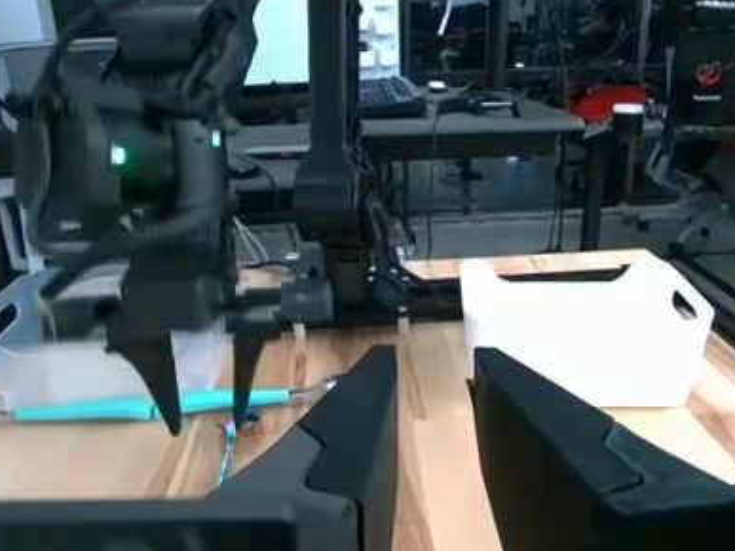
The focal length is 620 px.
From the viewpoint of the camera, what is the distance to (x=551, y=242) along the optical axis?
3.241 metres

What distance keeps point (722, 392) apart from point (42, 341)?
0.617m

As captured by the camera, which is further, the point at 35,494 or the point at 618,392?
the point at 618,392

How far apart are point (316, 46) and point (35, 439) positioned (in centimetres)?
40.7

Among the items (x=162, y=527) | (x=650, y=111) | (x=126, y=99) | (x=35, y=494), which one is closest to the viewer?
(x=162, y=527)

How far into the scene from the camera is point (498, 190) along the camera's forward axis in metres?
3.639

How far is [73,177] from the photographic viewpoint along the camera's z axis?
31.3cm

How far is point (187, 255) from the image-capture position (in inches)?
13.43

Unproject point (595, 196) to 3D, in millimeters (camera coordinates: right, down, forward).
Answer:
(980, -339, 2604)

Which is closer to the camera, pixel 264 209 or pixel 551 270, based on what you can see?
pixel 551 270

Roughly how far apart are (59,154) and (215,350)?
281 mm

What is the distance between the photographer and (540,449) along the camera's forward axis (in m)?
0.071

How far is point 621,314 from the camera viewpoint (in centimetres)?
57.4

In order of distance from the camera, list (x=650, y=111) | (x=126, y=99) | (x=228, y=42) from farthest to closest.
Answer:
(x=650, y=111) → (x=228, y=42) → (x=126, y=99)

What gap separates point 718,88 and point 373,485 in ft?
7.731

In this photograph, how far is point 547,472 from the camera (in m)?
0.070

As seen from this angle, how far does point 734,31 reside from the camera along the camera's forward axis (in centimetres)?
194.4

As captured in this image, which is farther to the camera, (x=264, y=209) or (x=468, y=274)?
(x=264, y=209)

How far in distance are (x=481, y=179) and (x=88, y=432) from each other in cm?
338.9

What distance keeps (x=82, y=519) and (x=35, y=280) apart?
0.661 m

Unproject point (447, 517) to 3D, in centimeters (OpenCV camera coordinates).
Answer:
(5.1, 15.4, 39.4)

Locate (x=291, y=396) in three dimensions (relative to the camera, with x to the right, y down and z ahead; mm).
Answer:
(-64, 103, 531)

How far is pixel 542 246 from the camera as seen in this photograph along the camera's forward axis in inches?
125.73
